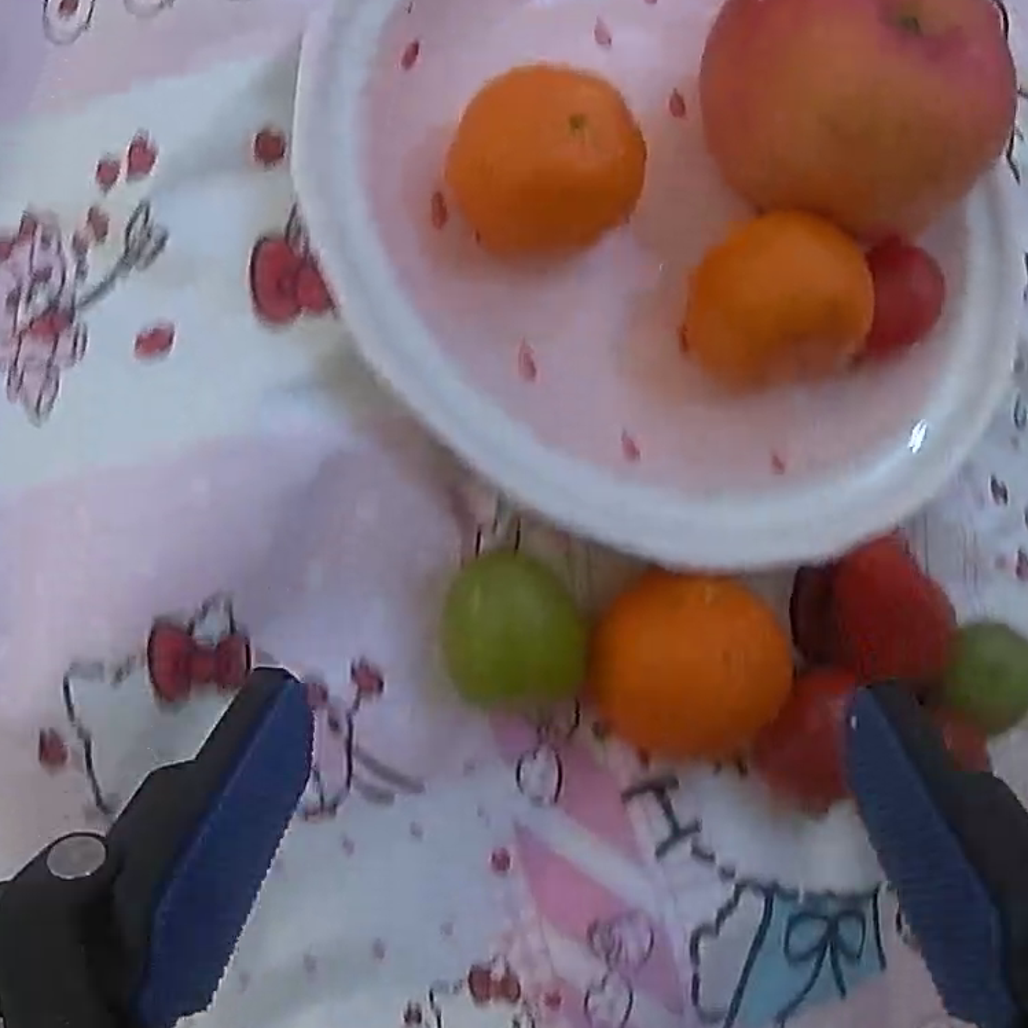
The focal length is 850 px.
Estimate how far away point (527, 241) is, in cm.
17.8
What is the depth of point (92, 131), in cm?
16.1
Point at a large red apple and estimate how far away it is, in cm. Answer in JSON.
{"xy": [859, 73], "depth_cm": 15.9}
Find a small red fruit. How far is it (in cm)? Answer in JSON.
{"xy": [907, 293], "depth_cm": 20.1}
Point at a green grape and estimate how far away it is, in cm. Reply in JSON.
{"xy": [511, 630], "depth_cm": 16.2}
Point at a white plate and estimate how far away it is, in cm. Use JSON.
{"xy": [351, 39], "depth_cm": 16.7}
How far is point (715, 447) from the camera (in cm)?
20.0
